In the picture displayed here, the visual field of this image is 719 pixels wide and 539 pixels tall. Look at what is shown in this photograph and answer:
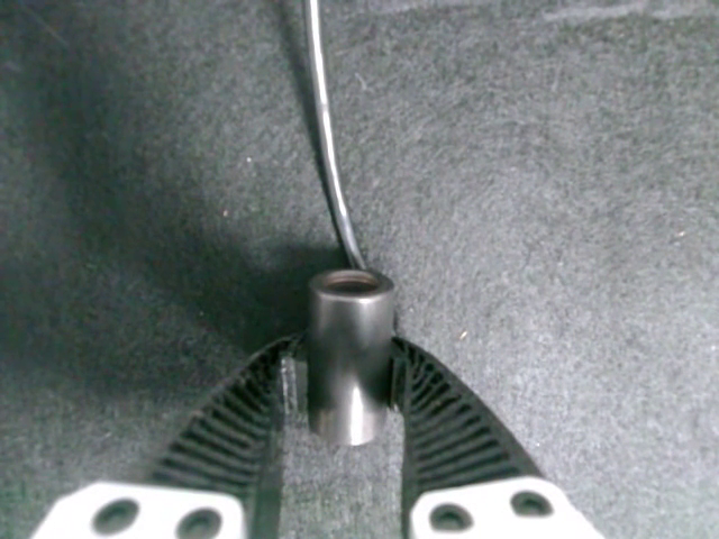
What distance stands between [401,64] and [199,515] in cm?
10.1

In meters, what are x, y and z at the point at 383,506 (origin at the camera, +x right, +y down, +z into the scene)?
(0.008, 0.065, 0.135)

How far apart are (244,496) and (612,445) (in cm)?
10.2

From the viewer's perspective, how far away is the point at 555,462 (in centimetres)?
13.6

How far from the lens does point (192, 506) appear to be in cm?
7.4

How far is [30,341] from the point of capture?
0.413ft

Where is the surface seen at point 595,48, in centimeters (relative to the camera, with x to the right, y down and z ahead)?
(5.8, -5.1, 12.2)

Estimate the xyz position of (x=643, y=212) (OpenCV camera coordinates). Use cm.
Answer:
(7.2, -1.2, 12.7)

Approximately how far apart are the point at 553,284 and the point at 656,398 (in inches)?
1.63

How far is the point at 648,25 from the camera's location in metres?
0.122

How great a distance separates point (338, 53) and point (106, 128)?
5.7 centimetres

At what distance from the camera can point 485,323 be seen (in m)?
0.130

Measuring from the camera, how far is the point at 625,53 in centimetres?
12.2

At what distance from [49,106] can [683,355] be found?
6.59 inches

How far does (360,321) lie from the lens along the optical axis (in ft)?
0.345

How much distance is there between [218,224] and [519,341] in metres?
0.081

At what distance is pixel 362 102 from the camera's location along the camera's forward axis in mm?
121

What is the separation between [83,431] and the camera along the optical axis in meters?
0.129
